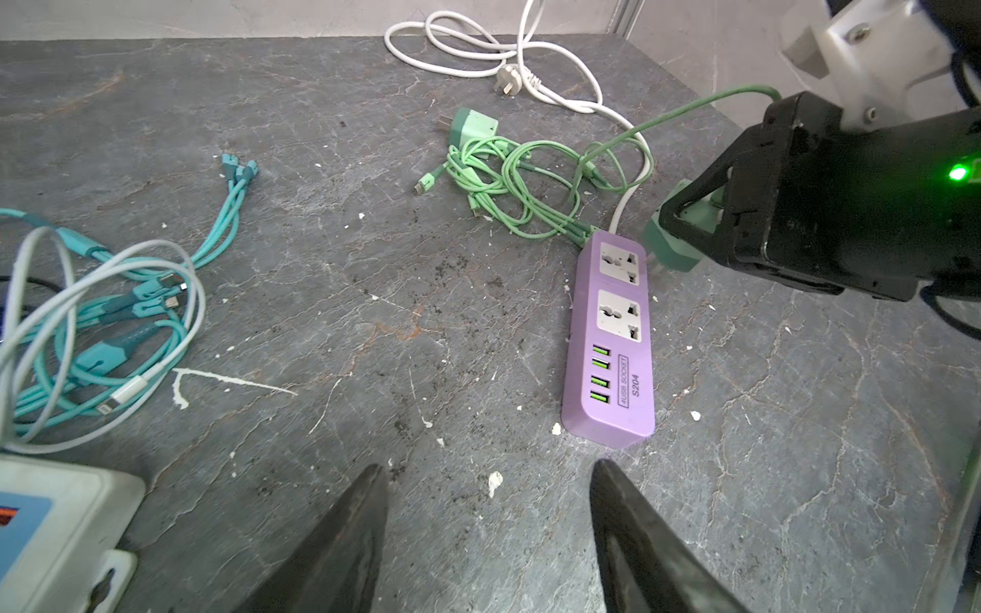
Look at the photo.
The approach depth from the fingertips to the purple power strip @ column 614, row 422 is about 3.5 inches.
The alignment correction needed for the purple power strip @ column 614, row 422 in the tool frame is 3.0 inches to the right and 2.8 inches down.
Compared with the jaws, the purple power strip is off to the right.
